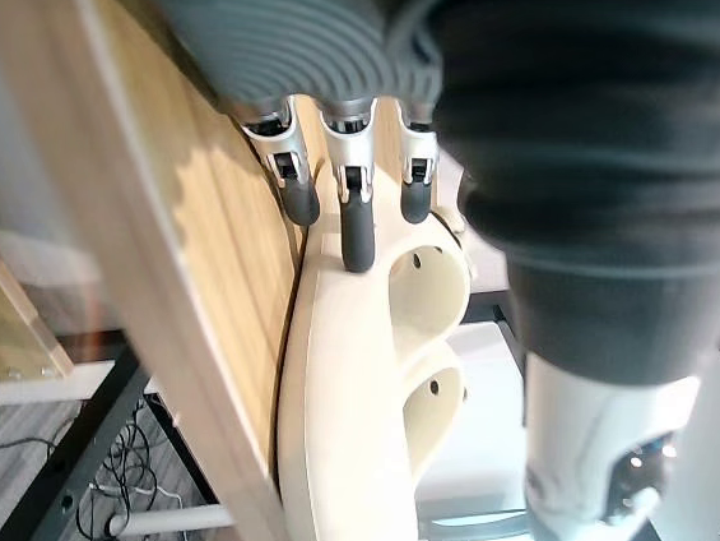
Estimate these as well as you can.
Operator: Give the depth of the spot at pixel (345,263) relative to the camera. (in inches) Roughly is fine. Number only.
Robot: 5
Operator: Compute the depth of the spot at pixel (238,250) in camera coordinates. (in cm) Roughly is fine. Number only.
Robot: 9
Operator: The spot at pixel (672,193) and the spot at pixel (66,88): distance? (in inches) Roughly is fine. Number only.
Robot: 3
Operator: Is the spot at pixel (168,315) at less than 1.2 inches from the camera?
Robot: no
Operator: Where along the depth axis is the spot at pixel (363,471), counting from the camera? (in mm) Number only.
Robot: 94
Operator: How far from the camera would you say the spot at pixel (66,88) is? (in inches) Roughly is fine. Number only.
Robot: 2
